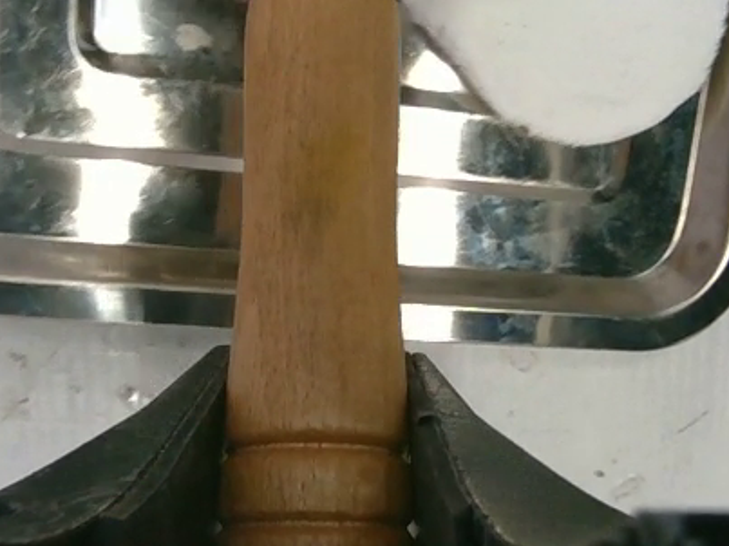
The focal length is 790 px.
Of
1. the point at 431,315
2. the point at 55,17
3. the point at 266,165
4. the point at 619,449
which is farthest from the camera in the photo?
the point at 619,449

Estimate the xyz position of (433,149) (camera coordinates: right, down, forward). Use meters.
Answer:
(0.019, -0.034, 0.218)

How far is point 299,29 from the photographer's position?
0.126m

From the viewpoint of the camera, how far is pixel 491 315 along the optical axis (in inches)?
8.79

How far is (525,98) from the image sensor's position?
8.58 inches

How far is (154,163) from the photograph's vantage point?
20.4cm

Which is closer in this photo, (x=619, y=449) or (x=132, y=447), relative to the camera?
(x=132, y=447)

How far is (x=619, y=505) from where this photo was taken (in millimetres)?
250

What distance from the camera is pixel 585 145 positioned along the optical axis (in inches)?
8.90

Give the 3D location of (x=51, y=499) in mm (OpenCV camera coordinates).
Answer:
(-31, 22, 76)

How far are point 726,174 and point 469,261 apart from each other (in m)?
0.082

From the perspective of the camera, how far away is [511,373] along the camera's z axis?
235mm

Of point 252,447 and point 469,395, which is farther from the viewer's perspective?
point 469,395

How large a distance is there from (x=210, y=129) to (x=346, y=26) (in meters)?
0.087

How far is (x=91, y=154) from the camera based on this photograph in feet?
0.658

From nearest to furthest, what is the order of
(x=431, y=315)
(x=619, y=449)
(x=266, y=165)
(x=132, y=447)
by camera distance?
(x=132, y=447) < (x=266, y=165) < (x=431, y=315) < (x=619, y=449)

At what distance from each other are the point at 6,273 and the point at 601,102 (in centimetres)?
16.8

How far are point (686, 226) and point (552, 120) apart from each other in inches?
2.17

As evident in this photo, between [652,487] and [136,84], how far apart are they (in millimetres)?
198

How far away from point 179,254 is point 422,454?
122 mm

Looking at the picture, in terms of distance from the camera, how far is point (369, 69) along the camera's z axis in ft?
0.417

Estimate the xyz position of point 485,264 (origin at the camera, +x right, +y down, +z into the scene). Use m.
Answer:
(0.035, -0.002, 0.227)
